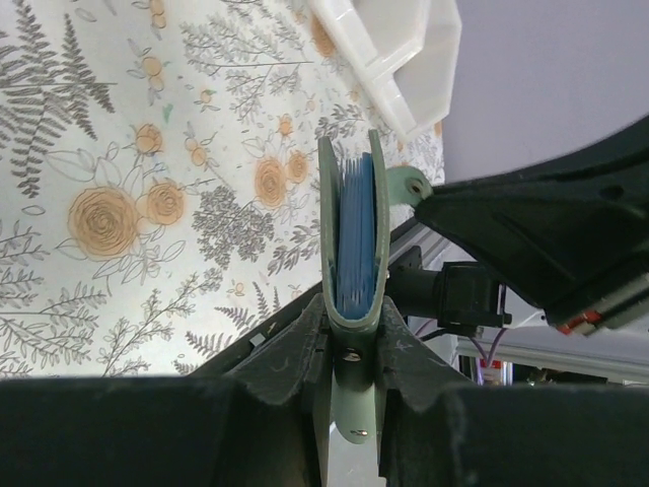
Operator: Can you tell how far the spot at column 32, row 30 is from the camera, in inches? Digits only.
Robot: 8.5
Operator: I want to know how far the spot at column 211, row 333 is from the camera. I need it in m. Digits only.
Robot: 0.318
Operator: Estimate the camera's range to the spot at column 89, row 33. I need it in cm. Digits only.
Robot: 23.8
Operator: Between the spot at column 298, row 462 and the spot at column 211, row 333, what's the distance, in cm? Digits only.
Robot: 26.9
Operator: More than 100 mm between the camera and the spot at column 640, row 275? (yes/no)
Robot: Yes
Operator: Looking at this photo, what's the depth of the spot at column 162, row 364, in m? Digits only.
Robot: 0.283
